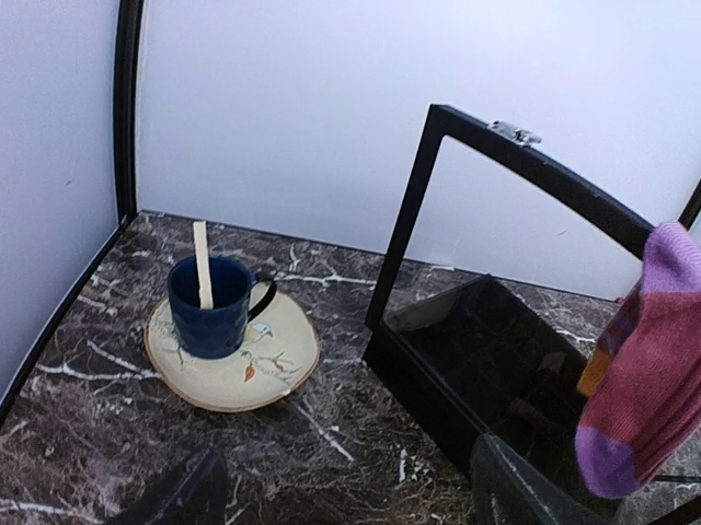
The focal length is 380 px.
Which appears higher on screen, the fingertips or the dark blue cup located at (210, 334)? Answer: the dark blue cup located at (210, 334)
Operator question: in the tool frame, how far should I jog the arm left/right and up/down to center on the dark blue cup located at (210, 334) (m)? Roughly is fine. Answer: left by 0.13, then down by 0.12
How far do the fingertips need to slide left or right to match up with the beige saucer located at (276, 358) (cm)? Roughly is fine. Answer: left by 8
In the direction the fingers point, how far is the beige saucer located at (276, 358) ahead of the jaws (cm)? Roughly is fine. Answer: 28
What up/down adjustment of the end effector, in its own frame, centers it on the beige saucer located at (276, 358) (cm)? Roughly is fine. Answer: down by 18
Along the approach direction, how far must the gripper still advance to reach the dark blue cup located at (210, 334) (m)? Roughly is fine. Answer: 0.24
